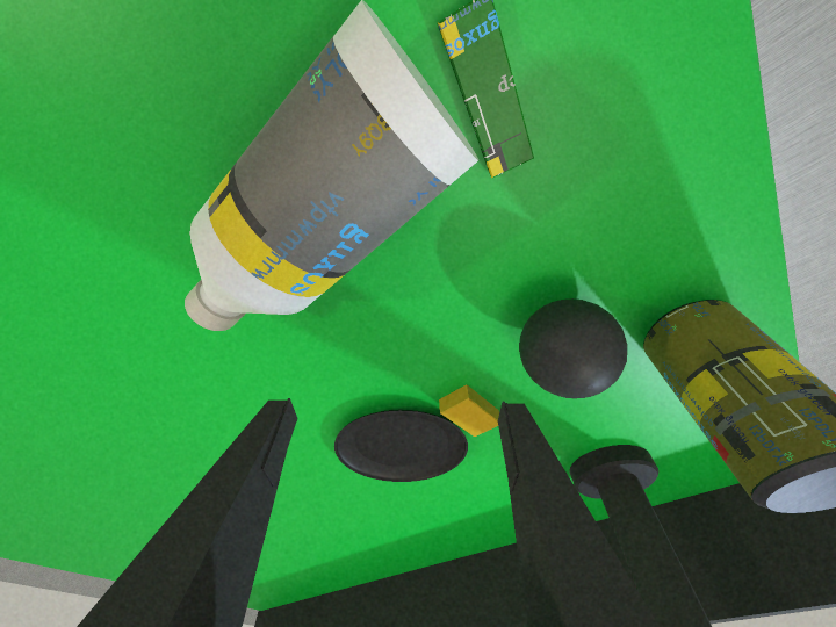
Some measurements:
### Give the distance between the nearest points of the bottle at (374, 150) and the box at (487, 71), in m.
0.007 meters.

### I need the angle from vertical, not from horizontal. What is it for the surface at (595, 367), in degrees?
66 degrees.

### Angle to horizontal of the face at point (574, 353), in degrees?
44 degrees.

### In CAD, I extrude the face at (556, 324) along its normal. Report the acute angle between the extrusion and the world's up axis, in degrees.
79 degrees.

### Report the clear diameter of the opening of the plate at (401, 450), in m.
0.132 meters.

